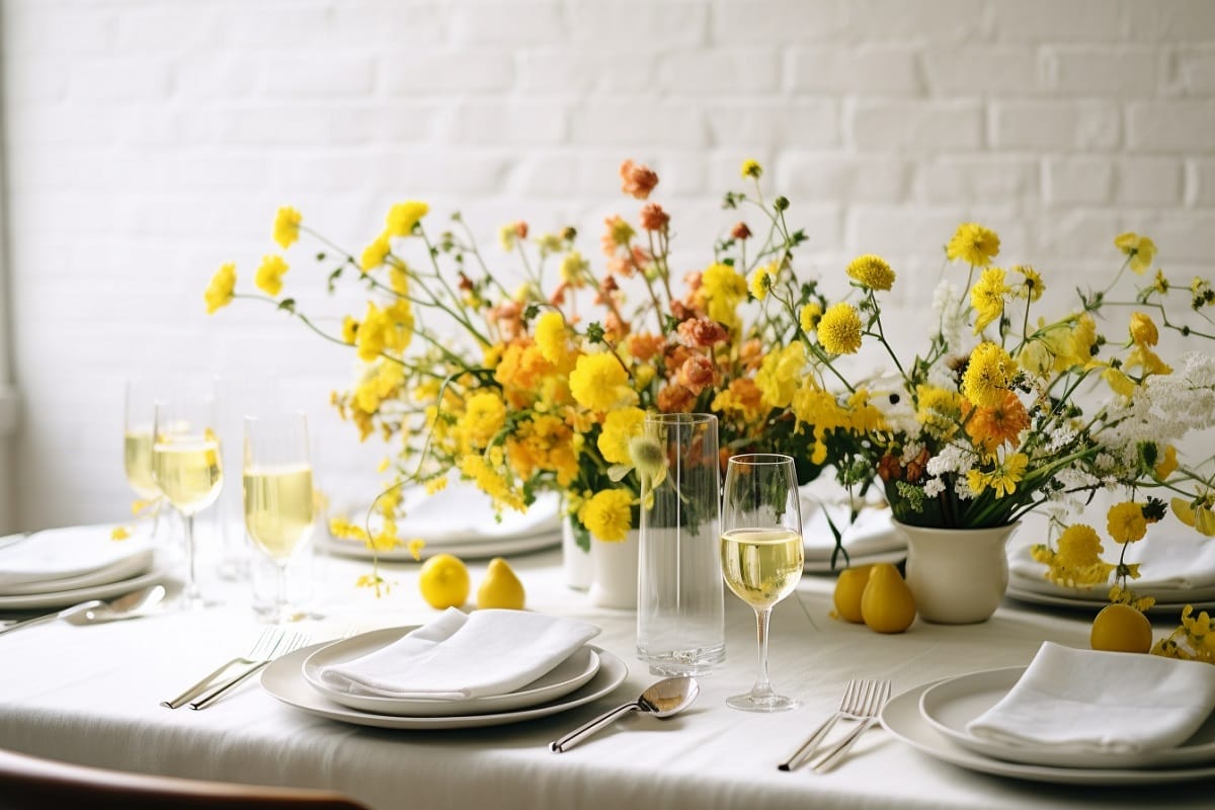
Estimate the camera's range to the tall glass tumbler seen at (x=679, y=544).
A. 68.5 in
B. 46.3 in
A
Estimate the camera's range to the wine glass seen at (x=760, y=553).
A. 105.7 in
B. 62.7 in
B
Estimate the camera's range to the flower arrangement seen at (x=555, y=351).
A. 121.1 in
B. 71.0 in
B
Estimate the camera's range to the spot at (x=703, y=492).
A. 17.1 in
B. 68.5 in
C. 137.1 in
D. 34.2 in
B
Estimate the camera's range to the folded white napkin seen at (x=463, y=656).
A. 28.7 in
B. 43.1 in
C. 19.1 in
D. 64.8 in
D
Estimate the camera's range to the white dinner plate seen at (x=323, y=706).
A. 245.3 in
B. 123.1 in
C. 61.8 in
C
